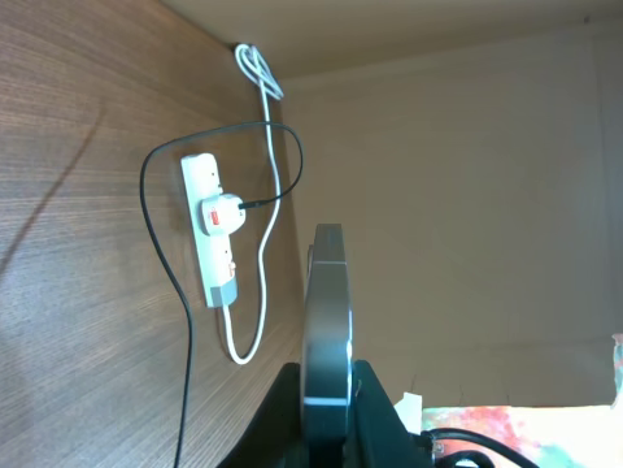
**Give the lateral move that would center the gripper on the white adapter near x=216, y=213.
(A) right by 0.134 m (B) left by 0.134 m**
(B)

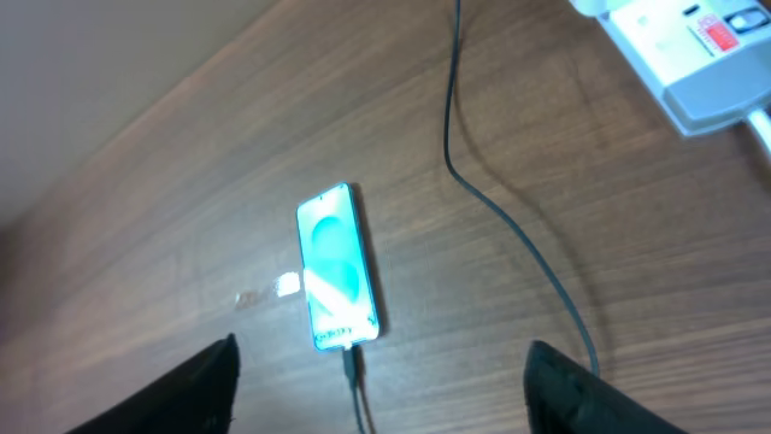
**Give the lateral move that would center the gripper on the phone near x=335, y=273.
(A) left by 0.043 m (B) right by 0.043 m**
(A)

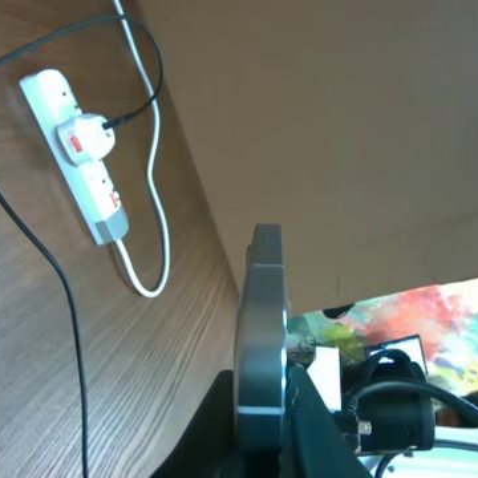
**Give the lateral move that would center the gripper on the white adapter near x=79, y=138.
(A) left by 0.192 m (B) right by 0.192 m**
(A)

